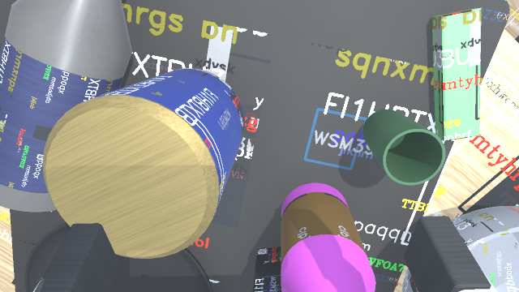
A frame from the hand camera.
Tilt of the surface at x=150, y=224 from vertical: 90 degrees
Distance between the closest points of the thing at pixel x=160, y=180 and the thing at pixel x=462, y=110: 13 cm
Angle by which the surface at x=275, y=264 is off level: 90 degrees
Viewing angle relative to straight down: 19 degrees
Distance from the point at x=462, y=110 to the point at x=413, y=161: 5 cm
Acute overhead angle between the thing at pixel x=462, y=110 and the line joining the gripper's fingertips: 80 degrees
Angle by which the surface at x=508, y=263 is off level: 0 degrees
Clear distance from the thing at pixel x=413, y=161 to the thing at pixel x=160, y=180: 8 cm
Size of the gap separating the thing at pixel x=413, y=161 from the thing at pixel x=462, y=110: 2 cm
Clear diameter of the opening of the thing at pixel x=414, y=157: 3 cm
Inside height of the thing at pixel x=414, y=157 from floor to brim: 5 cm
